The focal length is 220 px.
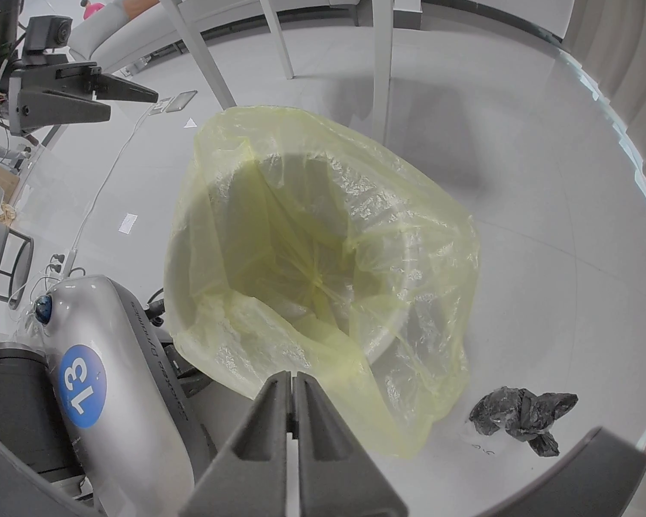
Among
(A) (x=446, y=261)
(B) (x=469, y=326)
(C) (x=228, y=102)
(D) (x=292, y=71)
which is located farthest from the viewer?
(D) (x=292, y=71)

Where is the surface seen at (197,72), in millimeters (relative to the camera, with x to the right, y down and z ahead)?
(-610, -974, 828)

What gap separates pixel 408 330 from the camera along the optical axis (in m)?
0.14

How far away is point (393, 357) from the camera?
143 mm

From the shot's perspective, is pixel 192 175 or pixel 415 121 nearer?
pixel 192 175

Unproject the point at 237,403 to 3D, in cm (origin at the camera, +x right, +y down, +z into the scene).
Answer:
(-15.1, 27.0, 34.7)

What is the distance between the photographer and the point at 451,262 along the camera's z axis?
14.6cm

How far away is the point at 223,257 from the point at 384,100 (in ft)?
1.23

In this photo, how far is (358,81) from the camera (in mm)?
600

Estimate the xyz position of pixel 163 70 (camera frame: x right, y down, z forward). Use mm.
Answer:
(-1027, -1300, 984)

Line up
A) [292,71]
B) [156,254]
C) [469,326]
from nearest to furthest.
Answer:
[469,326] → [156,254] → [292,71]

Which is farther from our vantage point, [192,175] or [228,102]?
[228,102]

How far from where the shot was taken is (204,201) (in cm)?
20.0

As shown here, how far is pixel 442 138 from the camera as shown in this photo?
19.25 inches

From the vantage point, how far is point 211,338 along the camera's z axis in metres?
0.15

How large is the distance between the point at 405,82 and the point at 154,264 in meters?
0.91

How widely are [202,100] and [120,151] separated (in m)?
0.46

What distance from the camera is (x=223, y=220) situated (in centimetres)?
21.4

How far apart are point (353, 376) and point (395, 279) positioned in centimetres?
7.5

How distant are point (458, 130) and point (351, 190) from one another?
0.52 meters

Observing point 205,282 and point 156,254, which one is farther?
point 156,254

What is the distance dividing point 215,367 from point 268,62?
3.540ft

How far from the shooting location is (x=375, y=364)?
14.1 cm
